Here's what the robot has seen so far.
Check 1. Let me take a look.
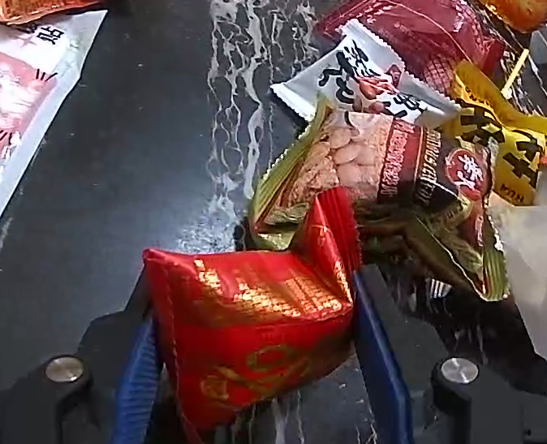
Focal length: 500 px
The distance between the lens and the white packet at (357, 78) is 0.219m.
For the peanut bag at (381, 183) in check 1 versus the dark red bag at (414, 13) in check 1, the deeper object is the dark red bag.
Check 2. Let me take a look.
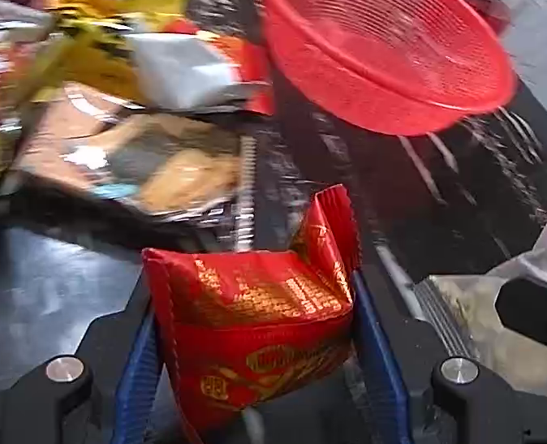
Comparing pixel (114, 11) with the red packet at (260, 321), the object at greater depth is pixel (114, 11).
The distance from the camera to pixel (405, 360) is 0.086m.
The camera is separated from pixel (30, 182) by 0.179m.
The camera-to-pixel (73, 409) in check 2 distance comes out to 0.073m.
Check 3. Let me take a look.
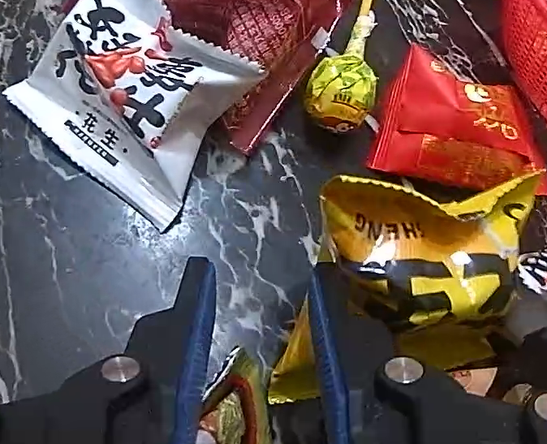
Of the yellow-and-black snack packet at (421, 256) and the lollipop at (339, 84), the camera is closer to the yellow-and-black snack packet.
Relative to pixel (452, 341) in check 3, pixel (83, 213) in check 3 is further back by 0.024m.
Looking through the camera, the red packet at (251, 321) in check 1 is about 0.099m away.
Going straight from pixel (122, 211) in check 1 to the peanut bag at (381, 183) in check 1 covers 0.092m.
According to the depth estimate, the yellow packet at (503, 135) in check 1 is 0.215m from the camera.
